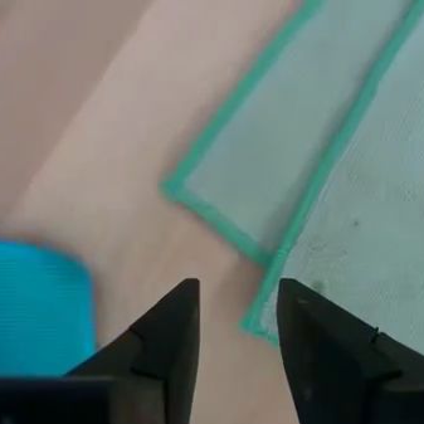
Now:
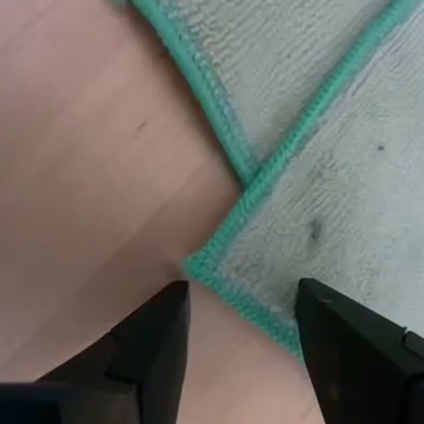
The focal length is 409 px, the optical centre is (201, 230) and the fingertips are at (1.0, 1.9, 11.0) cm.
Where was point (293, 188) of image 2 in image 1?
[297, 263]
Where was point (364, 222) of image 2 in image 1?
[359, 275]
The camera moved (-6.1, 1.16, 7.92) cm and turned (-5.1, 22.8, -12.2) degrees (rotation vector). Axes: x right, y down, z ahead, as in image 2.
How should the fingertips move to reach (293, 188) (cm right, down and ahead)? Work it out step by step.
In image 1: (297, 263)
Lens distortion: small
With the camera's turn undone = (297, 263) rotated by (5.1, -22.8, 12.2) degrees = (128, 228)
Disparity in x = 128 - 293 = -165 px
Pixels from centre = 128 - 201 = -73 px
Depth = (focal length × move right - pixels from centre × move ahead) / disparity = (409 × (-6.1) - (-73) × 7.92) / (-165) = (-2494.9 - (-578.16)) / (-165) = -1916.74 / (-165) = 11.6 cm
Right of the camera = (x - centre x) × depth / focal length = (293 - 201) × 11.6 / 409 = 2.6 cm
Down from the camera = (y - centre y) × depth / focal length = (188 - 230) × 11.6 / 409 = -1.2 cm
Offset = (right, down, depth) - fingertips = (2.6, -1.2, 11.6) - (1.0, 1.9, 11.0) = (1.6, -3.1, 0.6) cm
Between the fingers? no
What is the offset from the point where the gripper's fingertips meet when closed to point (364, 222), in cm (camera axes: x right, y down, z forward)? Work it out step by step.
In image 1: (359, 275)
Lens distortion: small
With the camera's turn undone = (359, 275) rotated by (5.1, -22.8, 12.2) degrees = (181, 250)
Disparity in x = 181 - 364 = -183 px
Pixels from centre = 181 - 201 = -20 px
Depth = (focal length × move right - pixels from centre × move ahead) / disparity = (409 × (-6.1) - (-20) × 7.92) / (-183) = (-2494.9 - (-158.4)) / (-183) = -2336.5 / (-183) = 12.8 cm
Right of the camera = (x - centre x) × depth / focal length = (364 - 201) × 12.8 / 409 = 5.1 cm
Down from the camera = (y - centre y) × depth / focal length = (222 - 230) × 12.8 / 409 = -0.3 cm
Offset = (right, down, depth) - fingertips = (5.1, -0.3, 12.8) - (1.0, 1.9, 11.0) = (4.1, -2.2, 1.8) cm
Between the fingers? no
